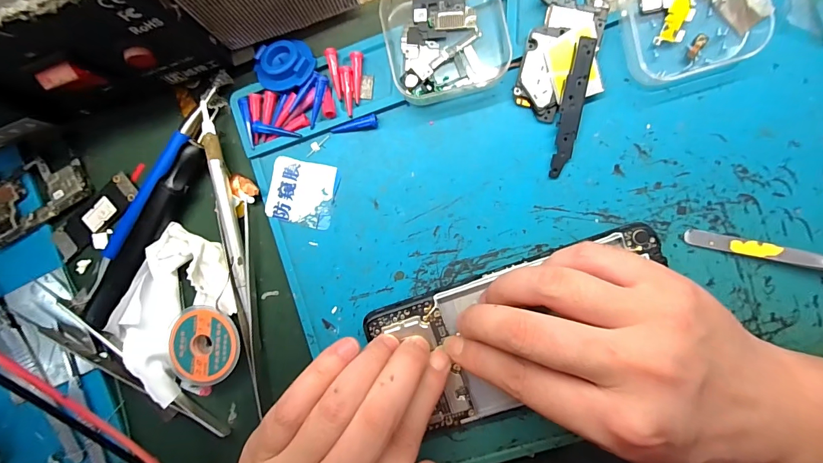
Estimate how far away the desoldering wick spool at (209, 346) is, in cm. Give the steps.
Edge pixels: (204, 306), (204, 386)
Actual span ≈ 4.7 cm
Apparent span = 386 − 306 = 80 px
Focal length ≈ 380 px
Depth = focal length × actual span / apparent span = 380 × 4.7 / 80 = 22.3 cm
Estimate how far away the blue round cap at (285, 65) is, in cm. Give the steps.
Edge pixels: (254, 66), (315, 66)
Actual span ≈ 3.5 cm
Apparent span = 315 − 254 = 61 px
Depth = focal length × actual span / apparent span = 380 × 3.5 / 61 = 21.8 cm
